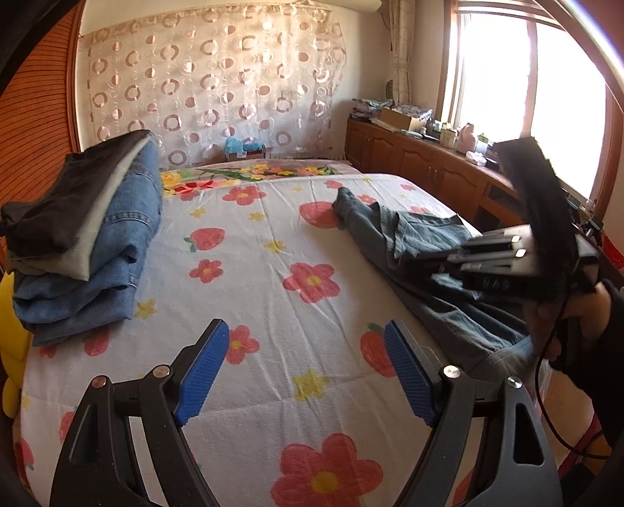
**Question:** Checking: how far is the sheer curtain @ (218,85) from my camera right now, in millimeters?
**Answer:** 1345mm

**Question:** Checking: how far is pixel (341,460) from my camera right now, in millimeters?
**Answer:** 108mm

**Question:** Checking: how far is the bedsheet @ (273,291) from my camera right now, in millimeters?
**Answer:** 211mm

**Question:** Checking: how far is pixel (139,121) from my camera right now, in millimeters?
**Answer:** 1249mm

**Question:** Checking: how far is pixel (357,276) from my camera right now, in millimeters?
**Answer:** 234mm

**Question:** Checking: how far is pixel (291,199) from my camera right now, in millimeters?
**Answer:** 348mm

